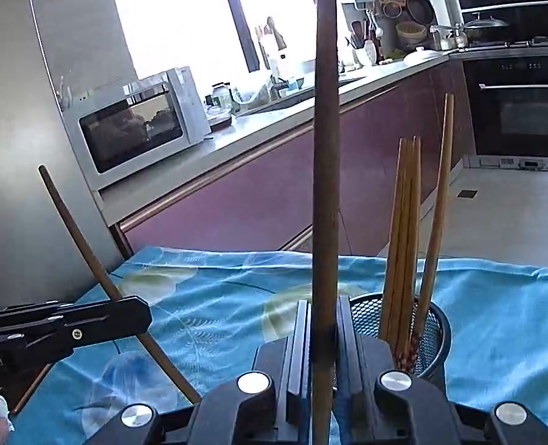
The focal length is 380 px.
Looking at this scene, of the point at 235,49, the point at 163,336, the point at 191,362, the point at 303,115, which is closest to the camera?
the point at 191,362

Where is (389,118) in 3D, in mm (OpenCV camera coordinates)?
(508, -468, 1565)

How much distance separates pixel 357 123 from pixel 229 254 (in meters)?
1.00

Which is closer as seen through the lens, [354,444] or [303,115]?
[354,444]

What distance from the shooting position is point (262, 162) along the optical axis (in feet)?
3.58

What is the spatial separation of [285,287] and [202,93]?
146.0 centimetres

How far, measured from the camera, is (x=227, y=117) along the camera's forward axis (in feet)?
4.45

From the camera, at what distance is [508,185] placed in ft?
6.18

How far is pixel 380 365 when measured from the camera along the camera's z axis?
8.8cm

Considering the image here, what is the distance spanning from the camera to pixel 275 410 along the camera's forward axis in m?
0.08

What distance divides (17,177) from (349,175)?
1125mm

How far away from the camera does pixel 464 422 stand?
0.221 feet

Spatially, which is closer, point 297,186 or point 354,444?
point 354,444

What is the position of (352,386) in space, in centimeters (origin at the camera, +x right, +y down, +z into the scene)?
(1.8, 3.9, 8.0)

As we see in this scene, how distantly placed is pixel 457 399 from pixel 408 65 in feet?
6.05

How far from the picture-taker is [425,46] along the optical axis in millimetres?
2367

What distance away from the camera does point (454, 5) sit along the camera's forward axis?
2.17 meters
